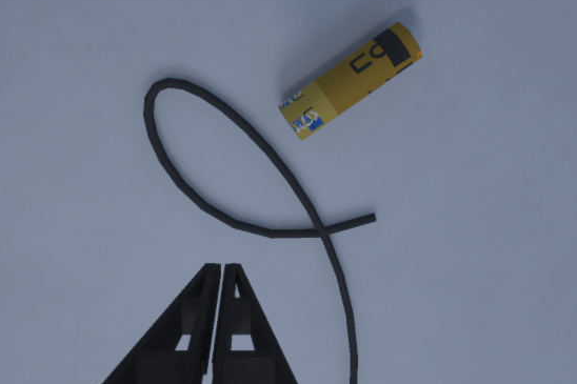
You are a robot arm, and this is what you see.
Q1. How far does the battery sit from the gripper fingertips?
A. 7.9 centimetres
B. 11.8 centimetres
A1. B. 11.8 centimetres

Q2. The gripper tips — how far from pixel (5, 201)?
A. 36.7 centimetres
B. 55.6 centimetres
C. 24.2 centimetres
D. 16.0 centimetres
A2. D. 16.0 centimetres

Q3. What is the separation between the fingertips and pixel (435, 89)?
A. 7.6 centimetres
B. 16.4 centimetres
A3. B. 16.4 centimetres

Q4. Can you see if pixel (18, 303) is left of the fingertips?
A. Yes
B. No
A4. A. Yes

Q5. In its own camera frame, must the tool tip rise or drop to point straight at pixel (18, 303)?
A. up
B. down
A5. B. down

